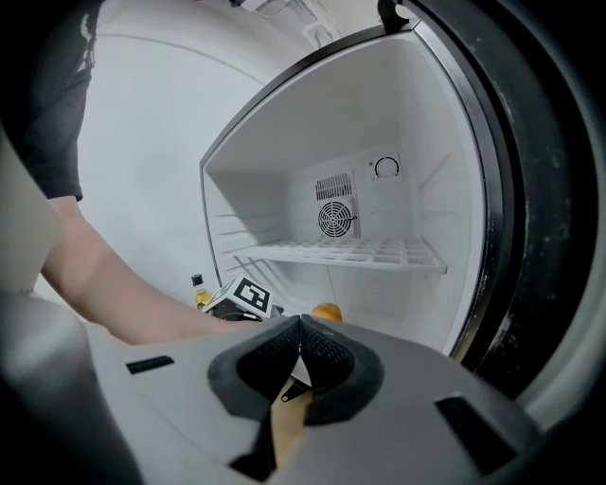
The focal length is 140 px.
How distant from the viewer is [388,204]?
0.766 feet

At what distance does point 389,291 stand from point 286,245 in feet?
0.78

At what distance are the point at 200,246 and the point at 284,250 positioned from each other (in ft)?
1.41

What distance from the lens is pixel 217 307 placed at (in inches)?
6.24

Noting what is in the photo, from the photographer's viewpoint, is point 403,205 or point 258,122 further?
point 403,205

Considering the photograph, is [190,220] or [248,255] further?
[190,220]

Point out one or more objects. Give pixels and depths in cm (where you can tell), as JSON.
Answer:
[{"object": "white wire shelf", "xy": [350, 251]}, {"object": "fan grille", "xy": [333, 220], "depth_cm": 29.9}]

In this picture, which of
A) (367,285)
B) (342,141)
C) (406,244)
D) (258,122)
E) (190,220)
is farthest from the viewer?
(190,220)

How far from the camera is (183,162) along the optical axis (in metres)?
0.40

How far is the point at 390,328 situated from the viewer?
0.26 meters

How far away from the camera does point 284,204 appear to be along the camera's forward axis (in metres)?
0.38

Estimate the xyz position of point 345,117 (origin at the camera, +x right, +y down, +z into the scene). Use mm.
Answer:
(54, -163, 148)

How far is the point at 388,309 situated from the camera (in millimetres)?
266

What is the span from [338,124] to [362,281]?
0.30 m

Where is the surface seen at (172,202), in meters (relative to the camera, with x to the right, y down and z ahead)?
(-0.458, -0.141, 0.388)

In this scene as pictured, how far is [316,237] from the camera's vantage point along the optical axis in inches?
13.34

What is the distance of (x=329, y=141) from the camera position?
210mm

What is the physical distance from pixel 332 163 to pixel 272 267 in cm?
29.5
